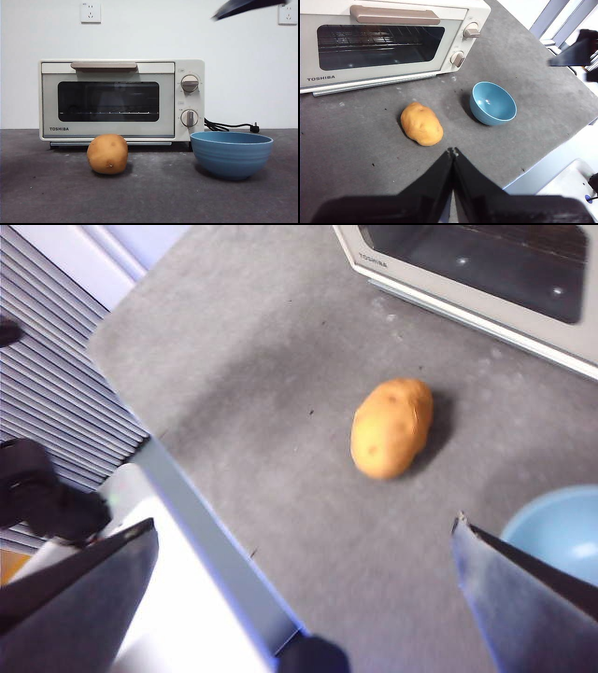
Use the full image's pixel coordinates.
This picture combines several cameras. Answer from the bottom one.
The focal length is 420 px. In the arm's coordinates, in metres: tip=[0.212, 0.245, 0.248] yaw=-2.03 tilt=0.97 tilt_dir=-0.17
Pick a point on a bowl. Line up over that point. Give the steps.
Bowl: pixel (561, 528)
Going straight down, the gripper lands at: (421, 632)
Error right in the picture ≈ 0.108 m
Error up in the picture ≈ 0.058 m
Picture right, in the arm's axes = (cos(yaw), sin(yaw)) = (cos(-2.03), sin(-2.03)) = (-0.443, -0.896)
Picture up, in the arm's axes = (-sin(yaw), cos(yaw)) = (0.896, -0.443)
Move = error right · picture right + error up · picture up = 0.108 · (-0.443, -0.896) + 0.058 · (0.896, -0.443) = (0.004, -0.122) m
Goal = tip + move = (0.212, 0.245) + (0.004, -0.122) = (0.216, 0.123) m
Distance to move = √(0.004² + (-0.122)²) = 0.122 m
Already lined up (within 0.02 m)? 0.122 ≥ 0.02, so no
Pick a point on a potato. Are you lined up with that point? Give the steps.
Potato: pixel (392, 426)
Going straight down, the gripper lands at: (421, 632)
Error right in the picture ≈ 0.005 m (measured parallel to the ground, though from here the point appears left of the landing spot)
Error up in the picture ≈ 0.150 m
Picture right, in the arm's axes = (cos(yaw), sin(yaw)) = (cos(-2.03), sin(-2.03)) = (-0.443, -0.896)
Picture up, in the arm's axes = (-sin(yaw), cos(yaw)) = (0.896, -0.443)
Move = error right · picture right + error up · picture up = 0.005 · (-0.443, -0.896) + 0.150 · (0.896, -0.443) = (0.132, -0.071) m
Goal = tip + move = (0.212, 0.245) + (0.132, -0.071) = (0.344, 0.174) m
Distance to move = √(0.132² + (-0.071)²) = 0.150 m
Lined up (within 0.02 m)? 0.150 ≥ 0.02, so no
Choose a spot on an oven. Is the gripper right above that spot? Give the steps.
Oven: pixel (486, 262)
Going straight down, the gripper lands at: (421, 632)
Error right in the picture ≈ 0.098 m
Error up in the picture ≈ 0.240 m
Picture right, in the arm's axes = (cos(yaw), sin(yaw)) = (cos(-2.03), sin(-2.03)) = (-0.443, -0.896)
Picture up, in the arm's axes = (-sin(yaw), cos(yaw)) = (0.896, -0.443)
Move = error right · picture right + error up · picture up = 0.098 · (-0.443, -0.896) + 0.240 · (0.896, -0.443) = (0.172, -0.194) m
Goal = tip + move = (0.212, 0.245) + (0.172, -0.194) = (0.384, 0.051) m
Distance to move = √(0.172² + (-0.194)²) = 0.259 m
Lined up (within 0.02 m)? 0.259 ≥ 0.02, so no
